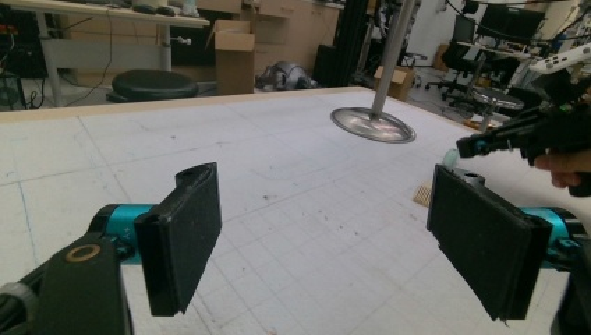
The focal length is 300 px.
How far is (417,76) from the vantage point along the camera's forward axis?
3.955 m

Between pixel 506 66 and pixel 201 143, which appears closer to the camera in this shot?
pixel 201 143

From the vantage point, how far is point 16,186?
0.248 meters

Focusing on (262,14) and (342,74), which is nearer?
(342,74)

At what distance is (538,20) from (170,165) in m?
3.947

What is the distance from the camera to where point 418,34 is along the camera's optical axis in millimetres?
4104

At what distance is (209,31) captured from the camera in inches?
97.88

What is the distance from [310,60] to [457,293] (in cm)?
345.0

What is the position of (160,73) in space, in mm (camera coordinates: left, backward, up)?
(588, -1313, 411)

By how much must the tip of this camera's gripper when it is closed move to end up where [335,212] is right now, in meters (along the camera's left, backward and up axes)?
(-0.028, -0.174, -0.035)

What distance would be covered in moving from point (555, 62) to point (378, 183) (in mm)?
219

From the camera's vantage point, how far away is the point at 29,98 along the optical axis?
5.732 feet

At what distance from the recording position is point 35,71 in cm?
194.6

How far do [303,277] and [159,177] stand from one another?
170mm

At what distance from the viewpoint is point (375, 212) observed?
29.8 centimetres

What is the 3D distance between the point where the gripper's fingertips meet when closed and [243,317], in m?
0.114

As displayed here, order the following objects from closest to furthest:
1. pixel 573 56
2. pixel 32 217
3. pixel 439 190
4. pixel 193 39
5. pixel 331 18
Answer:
pixel 439 190 → pixel 32 217 → pixel 573 56 → pixel 193 39 → pixel 331 18

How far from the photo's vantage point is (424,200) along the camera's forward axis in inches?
13.09

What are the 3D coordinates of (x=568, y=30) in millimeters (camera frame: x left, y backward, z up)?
(-2618, -2896, 1322)

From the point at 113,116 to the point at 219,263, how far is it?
0.289m

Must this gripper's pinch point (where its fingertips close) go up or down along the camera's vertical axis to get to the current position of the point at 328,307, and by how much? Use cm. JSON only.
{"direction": "down", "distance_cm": 8.4}

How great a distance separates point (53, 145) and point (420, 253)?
0.370 metres

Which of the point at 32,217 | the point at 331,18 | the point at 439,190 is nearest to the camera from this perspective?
the point at 439,190

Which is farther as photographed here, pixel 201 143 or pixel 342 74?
pixel 342 74

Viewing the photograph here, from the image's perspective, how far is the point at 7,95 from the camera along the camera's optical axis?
4.284 feet

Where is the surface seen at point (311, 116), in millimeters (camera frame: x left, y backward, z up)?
(-26, -512, 86)

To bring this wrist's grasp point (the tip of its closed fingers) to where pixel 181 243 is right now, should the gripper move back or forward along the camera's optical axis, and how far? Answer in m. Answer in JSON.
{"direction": "back", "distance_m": 0.041}
